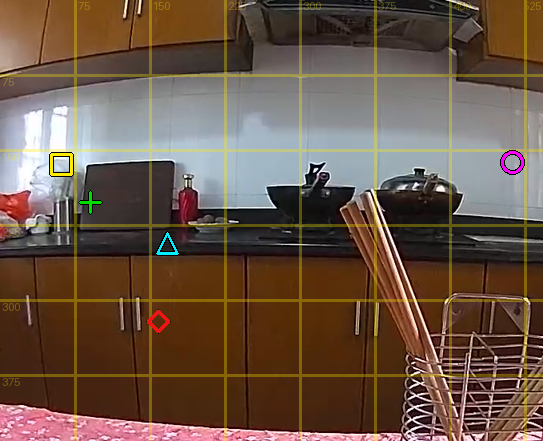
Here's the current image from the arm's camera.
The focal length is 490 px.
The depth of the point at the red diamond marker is 1.5 metres.
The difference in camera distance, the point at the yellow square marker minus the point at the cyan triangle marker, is 0.6 metres.
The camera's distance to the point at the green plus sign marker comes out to 2.1 metres.
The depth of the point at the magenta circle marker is 2.0 metres.
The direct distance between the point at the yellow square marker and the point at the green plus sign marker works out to 0.3 metres.
